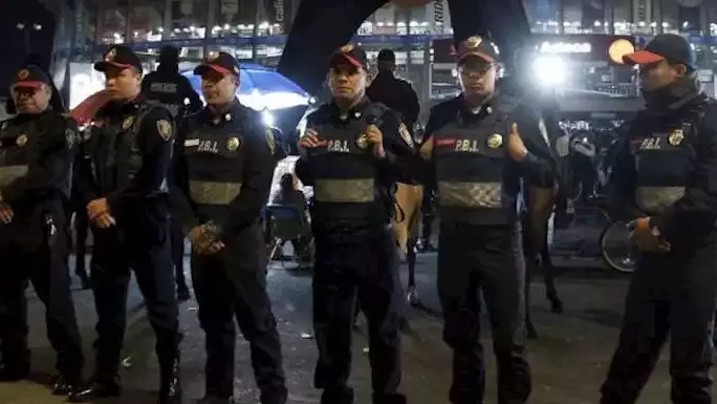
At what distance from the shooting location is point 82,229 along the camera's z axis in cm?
998

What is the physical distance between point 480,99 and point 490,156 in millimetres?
300

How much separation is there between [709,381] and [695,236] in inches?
26.4

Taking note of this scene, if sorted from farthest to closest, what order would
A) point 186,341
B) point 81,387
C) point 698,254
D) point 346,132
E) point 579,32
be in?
point 579,32 → point 186,341 → point 81,387 → point 346,132 → point 698,254

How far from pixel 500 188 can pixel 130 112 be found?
2.41 m

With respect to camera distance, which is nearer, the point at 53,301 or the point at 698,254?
the point at 698,254

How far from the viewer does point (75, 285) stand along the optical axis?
448 inches

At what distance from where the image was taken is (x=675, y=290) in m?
4.42

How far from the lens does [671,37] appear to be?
451 cm

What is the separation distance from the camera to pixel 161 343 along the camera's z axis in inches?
230

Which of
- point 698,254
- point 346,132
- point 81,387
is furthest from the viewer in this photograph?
point 81,387

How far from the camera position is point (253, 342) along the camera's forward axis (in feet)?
17.9

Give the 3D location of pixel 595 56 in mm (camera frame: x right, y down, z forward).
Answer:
(9054, -5558, 37632)

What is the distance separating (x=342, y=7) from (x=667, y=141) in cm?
459

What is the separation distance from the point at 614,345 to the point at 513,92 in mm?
3319

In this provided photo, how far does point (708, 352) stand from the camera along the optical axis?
4.41 meters

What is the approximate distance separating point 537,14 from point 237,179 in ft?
130

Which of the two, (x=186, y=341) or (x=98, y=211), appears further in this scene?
(x=186, y=341)

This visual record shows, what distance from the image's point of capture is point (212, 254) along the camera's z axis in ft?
17.8

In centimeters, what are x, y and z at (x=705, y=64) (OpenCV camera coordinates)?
(1490, -589, 4211)

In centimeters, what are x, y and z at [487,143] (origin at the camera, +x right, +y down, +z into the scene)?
(63, -28, 480)

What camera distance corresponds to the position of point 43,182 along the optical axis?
6.22 meters

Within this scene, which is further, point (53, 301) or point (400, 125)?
point (53, 301)
